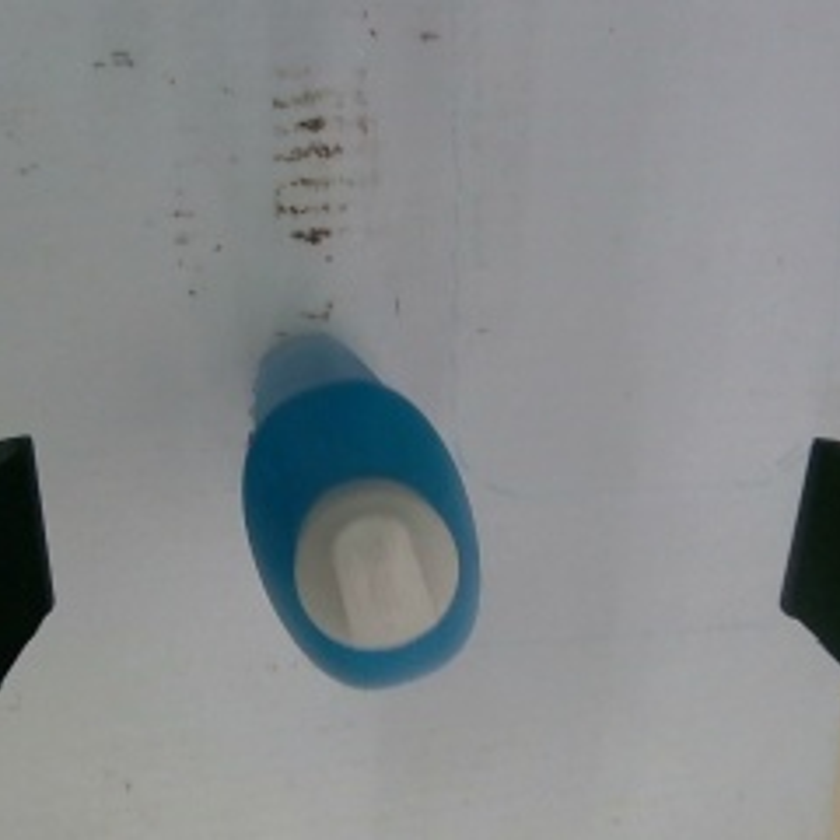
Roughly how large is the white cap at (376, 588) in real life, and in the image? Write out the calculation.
True size ≈ 3.3 cm
Endpoints: (376, 481), (376, 649)
Size in the image = 649 − 481 = 168 px
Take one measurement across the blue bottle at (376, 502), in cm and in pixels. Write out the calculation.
True size ≈ 5.0 cm
Endpoints: (249, 538), (461, 478)
Size in the image = √((461 − 249)² + (538 − 478)²) = 220 px
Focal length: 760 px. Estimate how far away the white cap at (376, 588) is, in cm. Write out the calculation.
Depth = focal length × true size / size in the image = 760 × 3.3 / 168 = 14.9 cm
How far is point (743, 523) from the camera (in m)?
0.359
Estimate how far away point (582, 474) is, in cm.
34.9
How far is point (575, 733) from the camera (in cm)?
37.0
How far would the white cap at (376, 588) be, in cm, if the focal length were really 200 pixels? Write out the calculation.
Depth = focal length × true size / size in the image = 200 × 3.3 / 168 = 3.9 cm
